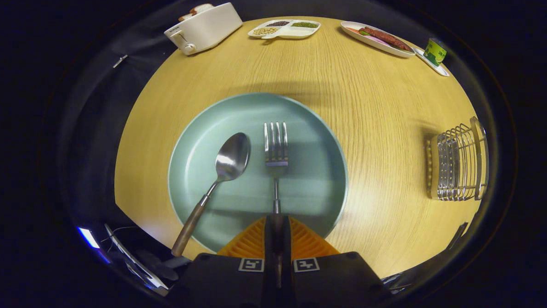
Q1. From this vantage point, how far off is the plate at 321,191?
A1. about 14.9 cm

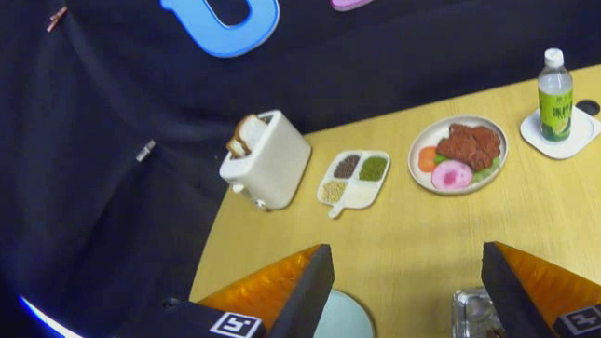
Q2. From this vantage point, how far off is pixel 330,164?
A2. about 77.3 cm

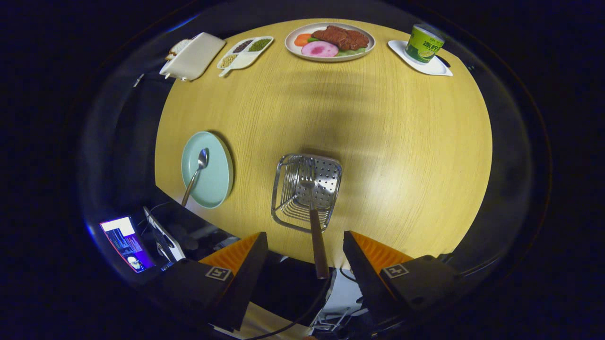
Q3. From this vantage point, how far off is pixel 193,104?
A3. about 34.2 cm

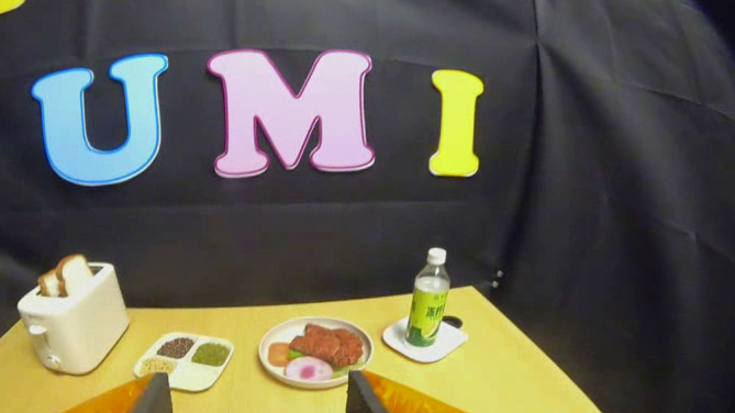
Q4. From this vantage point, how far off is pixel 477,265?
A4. about 104.6 cm

